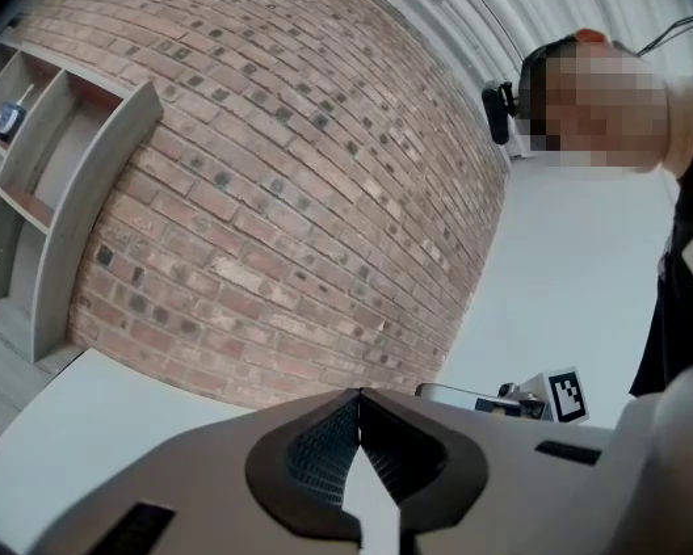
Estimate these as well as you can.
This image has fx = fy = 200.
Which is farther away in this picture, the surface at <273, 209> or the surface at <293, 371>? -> the surface at <293, 371>
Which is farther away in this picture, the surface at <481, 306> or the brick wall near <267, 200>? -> the surface at <481, 306>
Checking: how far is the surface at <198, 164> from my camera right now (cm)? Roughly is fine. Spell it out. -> thirty-seven centimetres
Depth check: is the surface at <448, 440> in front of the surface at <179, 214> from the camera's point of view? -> yes
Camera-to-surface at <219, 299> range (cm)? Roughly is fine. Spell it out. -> forty-three centimetres
